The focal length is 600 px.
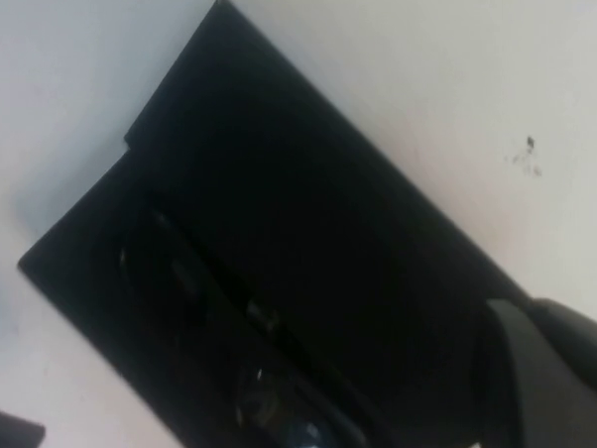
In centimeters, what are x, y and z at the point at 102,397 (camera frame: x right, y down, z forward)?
(-9.2, 8.2, 28.1)

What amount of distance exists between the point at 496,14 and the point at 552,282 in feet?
0.39

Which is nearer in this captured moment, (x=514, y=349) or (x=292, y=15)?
(x=514, y=349)

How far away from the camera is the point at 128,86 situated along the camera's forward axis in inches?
11.61

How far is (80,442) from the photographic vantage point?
0.28 meters

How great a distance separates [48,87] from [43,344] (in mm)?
126

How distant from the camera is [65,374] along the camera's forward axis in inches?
11.24

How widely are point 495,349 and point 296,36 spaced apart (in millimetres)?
212

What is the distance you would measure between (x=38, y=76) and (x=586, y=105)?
0.847ft

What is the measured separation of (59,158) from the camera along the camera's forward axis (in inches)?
11.69

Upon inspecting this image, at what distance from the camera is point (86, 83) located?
299 mm

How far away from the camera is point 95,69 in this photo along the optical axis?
29.9 cm

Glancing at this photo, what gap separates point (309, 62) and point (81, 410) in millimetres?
195

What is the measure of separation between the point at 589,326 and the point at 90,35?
273mm

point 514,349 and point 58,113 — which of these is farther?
point 58,113

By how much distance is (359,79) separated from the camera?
0.910ft

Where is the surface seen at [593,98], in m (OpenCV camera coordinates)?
(0.128, -0.054, 0.266)

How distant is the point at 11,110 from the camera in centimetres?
30.4

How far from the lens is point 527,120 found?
26.5 centimetres

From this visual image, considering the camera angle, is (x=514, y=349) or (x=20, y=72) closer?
(x=514, y=349)

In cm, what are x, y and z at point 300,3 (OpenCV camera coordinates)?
(0.1, -10.3, 28.5)
